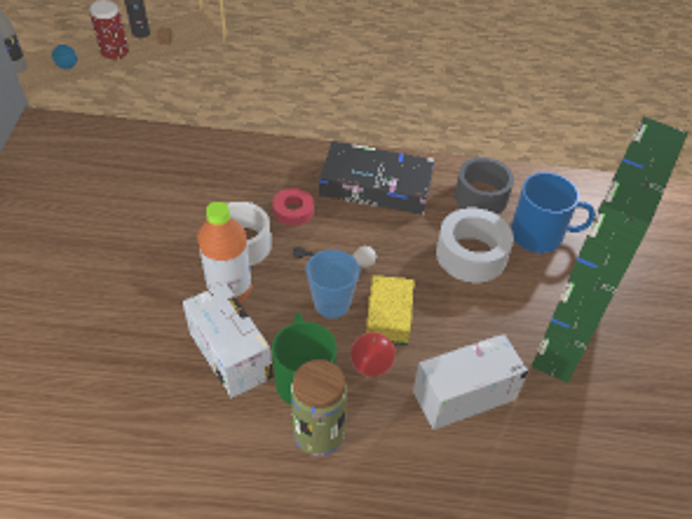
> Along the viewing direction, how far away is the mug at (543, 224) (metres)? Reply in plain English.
It's about 1.15 m away.
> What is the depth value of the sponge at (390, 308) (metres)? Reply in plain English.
Around 1.06 m.
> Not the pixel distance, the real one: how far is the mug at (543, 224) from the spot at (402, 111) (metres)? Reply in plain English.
approx 1.37 m
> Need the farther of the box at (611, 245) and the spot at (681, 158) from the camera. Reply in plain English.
The spot at (681, 158) is deeper.
